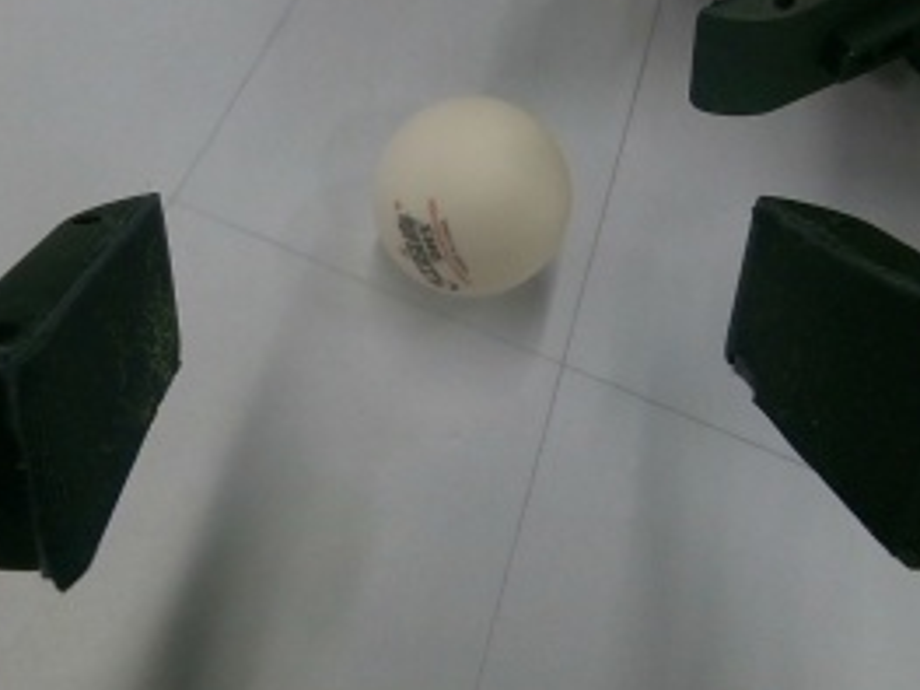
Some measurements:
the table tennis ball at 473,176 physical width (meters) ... 0.037
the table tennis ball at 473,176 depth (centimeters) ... 13.8
